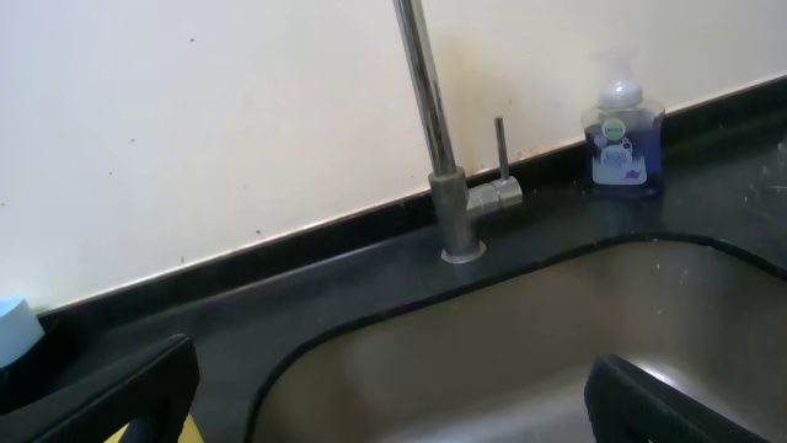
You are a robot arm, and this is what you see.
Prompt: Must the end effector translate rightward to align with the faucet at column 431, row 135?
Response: yes

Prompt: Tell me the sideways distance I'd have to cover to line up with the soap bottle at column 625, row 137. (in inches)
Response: I'd say 9.1 in right.

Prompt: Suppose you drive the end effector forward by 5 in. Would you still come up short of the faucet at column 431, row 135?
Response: yes

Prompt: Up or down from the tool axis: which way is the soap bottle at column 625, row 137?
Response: Go down.

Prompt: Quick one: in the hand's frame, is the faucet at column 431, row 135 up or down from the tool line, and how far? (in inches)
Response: Shift 1.1 in down.

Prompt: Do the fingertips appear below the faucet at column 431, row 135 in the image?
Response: Yes.

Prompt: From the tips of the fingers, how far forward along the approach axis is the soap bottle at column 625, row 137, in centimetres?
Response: Approximately 33.7 cm.

